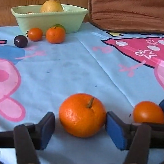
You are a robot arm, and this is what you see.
Operator: Where along the depth axis is the mandarin at (82, 114), counting from the camera? Report lengths in cm. No need to be exact.
Robot: About 14 cm
Operator: How far does the camera sit from the tablecloth at (68, 70)? Report lengths in cm. No need to be exact.
Robot: About 25 cm
Operator: Looking at the picture, what's the actual width of the mandarin at (82, 114)? Report lengths in cm. No need to be exact.
Robot: About 4 cm
